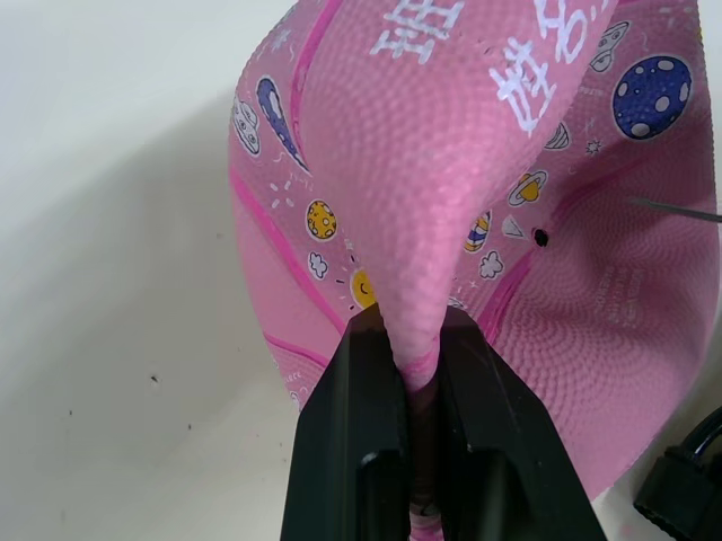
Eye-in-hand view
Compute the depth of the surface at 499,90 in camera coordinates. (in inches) 2.5
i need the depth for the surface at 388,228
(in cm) 6.1
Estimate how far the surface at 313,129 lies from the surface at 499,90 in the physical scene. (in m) 0.030
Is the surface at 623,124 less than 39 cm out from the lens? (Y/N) Y
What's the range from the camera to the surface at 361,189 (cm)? 6.4
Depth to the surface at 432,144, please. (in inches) 2.4
